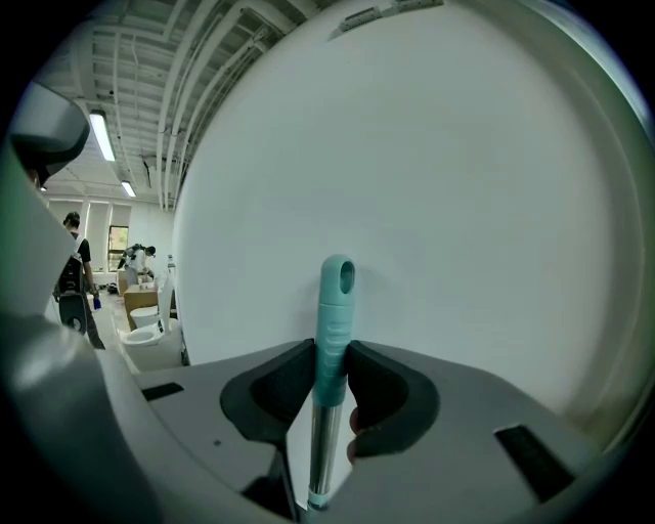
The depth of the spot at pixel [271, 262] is 0.166 m.
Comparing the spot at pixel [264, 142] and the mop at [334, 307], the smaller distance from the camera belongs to the mop at [334, 307].
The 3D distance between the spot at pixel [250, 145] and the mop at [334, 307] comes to 0.301 m.
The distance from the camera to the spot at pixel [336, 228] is 0.118 m.
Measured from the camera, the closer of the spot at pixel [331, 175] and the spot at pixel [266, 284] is the spot at pixel [331, 175].
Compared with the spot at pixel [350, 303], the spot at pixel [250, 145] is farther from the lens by 0.119 m.
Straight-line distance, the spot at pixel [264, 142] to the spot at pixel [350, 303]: 0.256 m.
